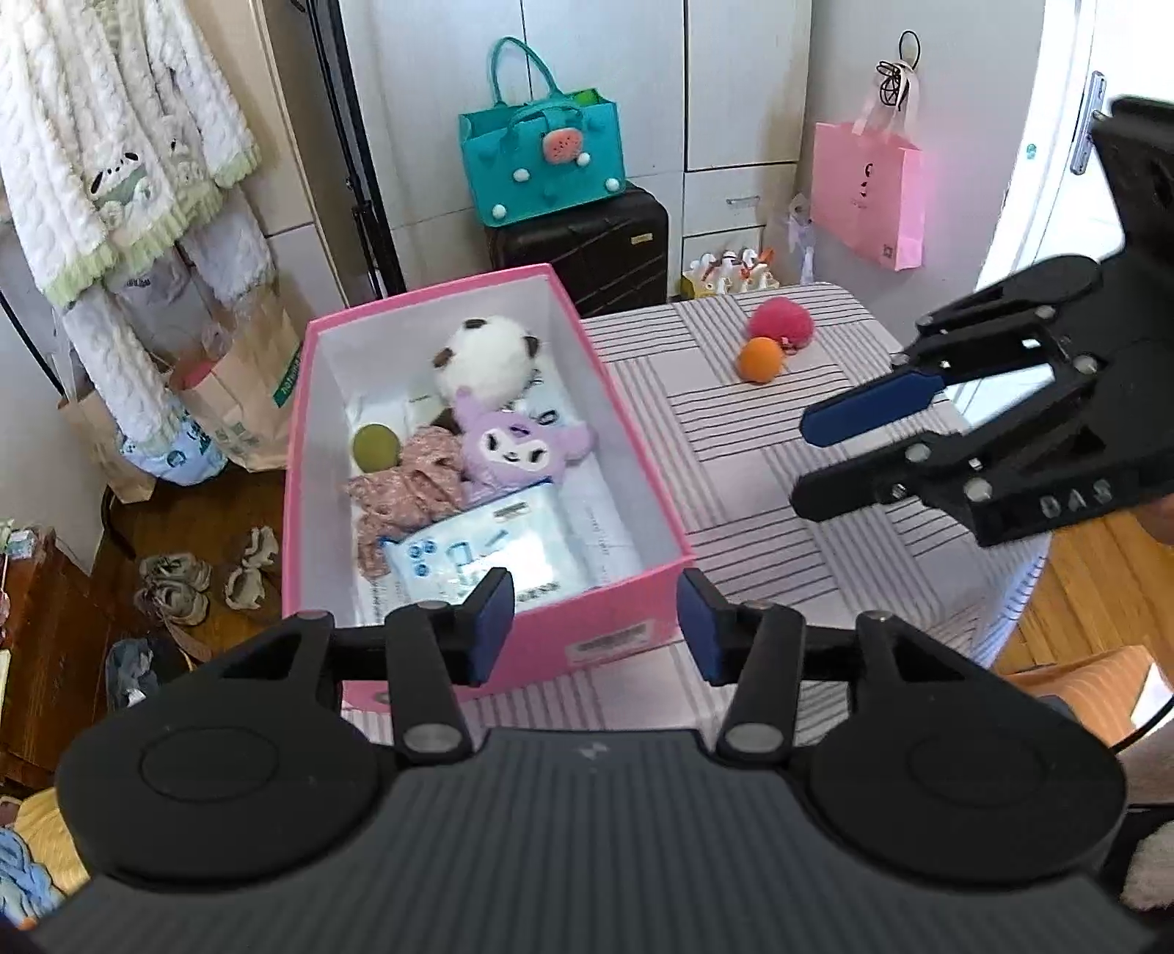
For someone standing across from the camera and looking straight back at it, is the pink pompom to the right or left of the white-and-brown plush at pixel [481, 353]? left
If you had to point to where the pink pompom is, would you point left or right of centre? right
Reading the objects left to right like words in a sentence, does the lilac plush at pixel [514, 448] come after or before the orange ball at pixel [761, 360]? before
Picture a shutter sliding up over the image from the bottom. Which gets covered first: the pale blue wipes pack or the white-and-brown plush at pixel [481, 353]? the pale blue wipes pack
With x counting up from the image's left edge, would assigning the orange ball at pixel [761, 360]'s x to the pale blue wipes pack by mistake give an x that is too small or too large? too large
